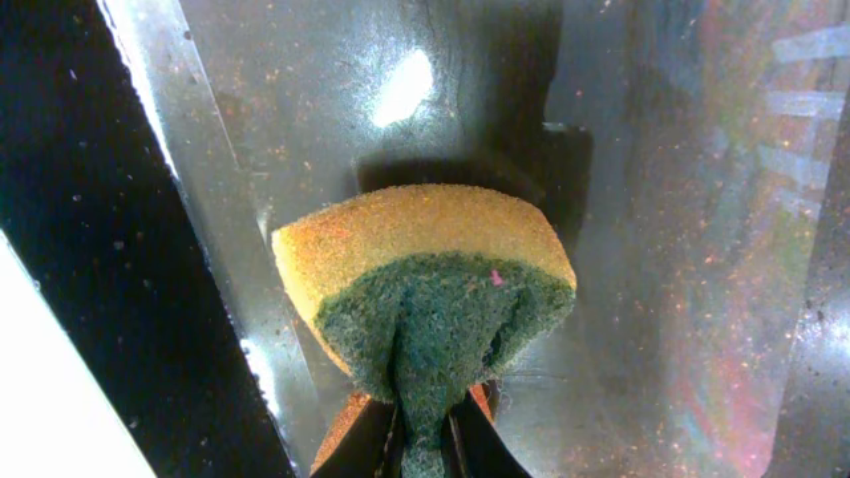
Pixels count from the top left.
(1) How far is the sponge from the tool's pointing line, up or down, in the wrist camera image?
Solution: 3.6 centimeters up
